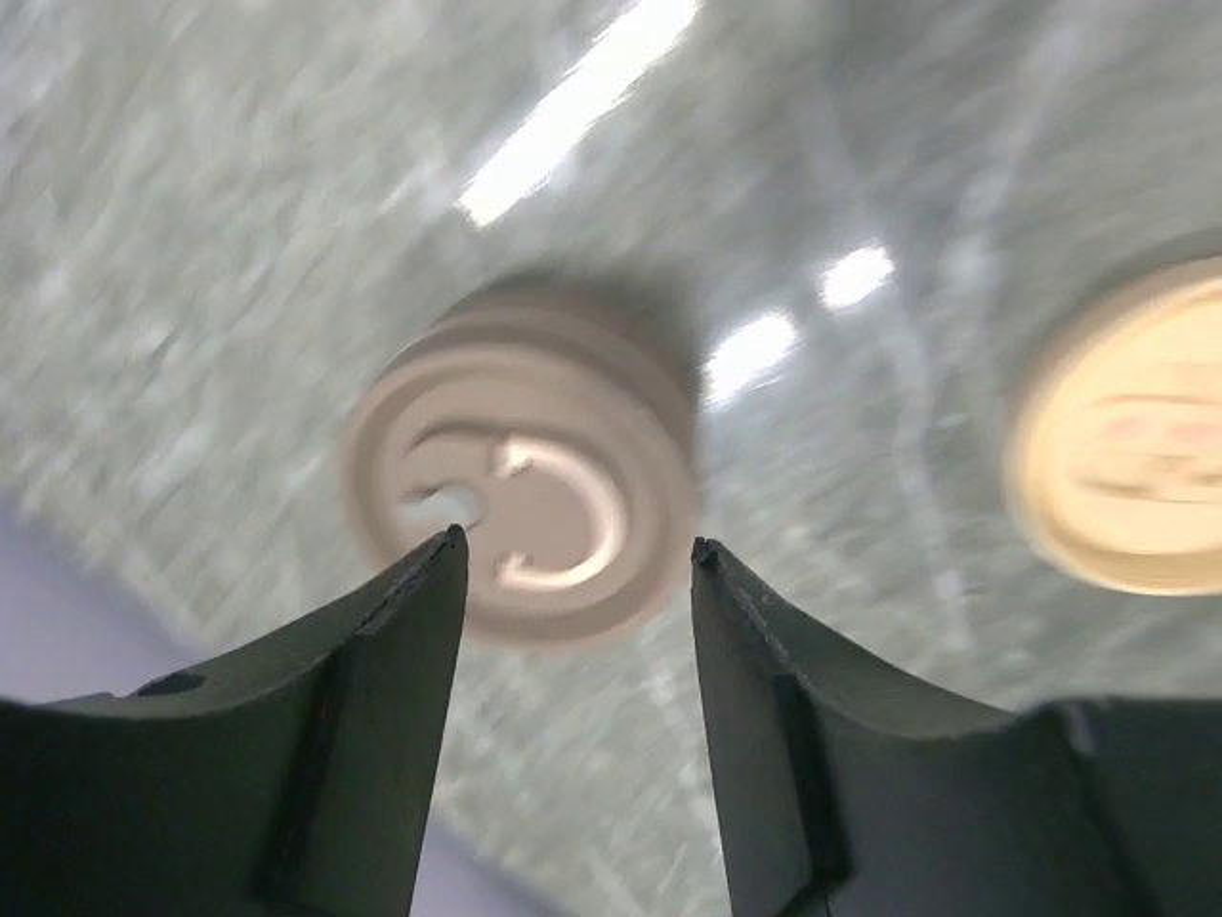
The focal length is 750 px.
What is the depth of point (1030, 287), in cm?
23.5
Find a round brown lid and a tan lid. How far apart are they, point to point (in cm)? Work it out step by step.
Round brown lid: at (527, 425), depth ≈ 21.9 cm
Tan lid: at (1117, 434), depth ≈ 24.9 cm
Gap in the image plane ≈ 19.5 cm
Depth gap = 24.9 − 21.9 = 3.0 cm
Distance = √(gap in the image plane² + depth gap²) = √(19.5² + 3.0²) = 19.7 cm
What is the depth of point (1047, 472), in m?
0.256
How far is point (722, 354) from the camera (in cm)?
26.2
